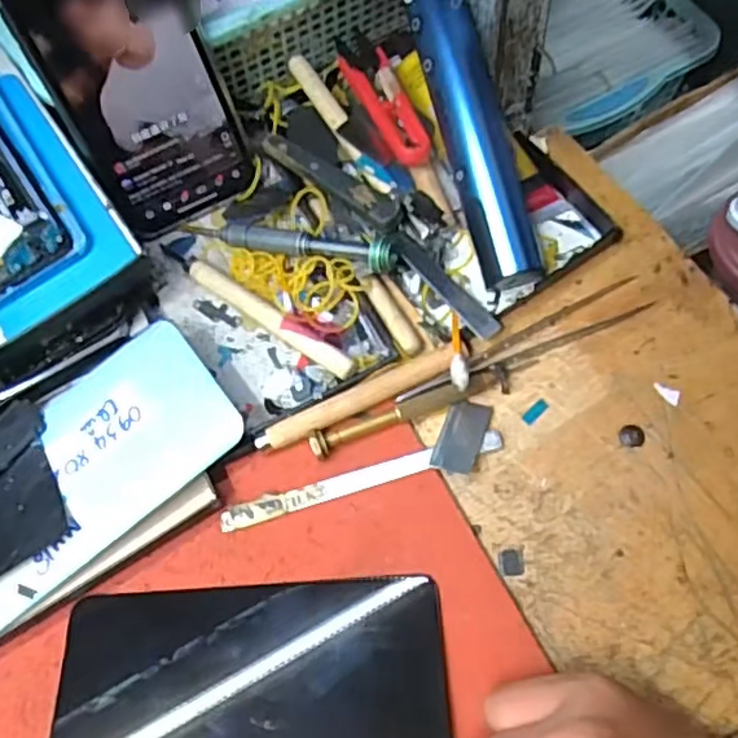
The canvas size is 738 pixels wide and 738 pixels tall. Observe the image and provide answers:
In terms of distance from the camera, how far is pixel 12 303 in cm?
34.1

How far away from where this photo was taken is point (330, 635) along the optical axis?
2.189 feet

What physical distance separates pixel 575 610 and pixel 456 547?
0.180 feet

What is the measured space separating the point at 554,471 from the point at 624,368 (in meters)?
0.061

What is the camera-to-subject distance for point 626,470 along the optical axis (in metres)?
0.324

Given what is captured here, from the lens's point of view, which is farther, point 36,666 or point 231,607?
point 231,607

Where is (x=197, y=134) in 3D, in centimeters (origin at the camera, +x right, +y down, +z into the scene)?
(-8.6, -11.8, 36.8)

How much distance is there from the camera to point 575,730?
0.779 ft

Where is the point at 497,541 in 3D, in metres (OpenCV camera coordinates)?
(0.056, 0.075, 0.317)

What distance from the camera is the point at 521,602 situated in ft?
1.007

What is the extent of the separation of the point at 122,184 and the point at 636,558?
0.981 feet

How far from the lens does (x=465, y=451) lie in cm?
32.5

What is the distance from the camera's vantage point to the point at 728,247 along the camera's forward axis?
39.6cm

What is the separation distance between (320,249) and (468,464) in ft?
0.419

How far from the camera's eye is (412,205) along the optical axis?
1.215 feet

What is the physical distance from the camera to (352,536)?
320 mm

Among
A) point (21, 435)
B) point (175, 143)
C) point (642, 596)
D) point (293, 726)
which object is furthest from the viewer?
point (293, 726)

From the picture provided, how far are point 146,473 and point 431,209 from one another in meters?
0.187

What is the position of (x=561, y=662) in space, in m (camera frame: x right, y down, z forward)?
(0.078, 0.119, 0.295)

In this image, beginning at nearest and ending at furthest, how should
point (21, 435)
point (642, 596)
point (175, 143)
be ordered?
1. point (642, 596)
2. point (21, 435)
3. point (175, 143)

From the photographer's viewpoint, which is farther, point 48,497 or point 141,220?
point 141,220

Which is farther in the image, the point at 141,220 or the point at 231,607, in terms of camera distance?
the point at 231,607

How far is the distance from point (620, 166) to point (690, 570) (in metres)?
0.285
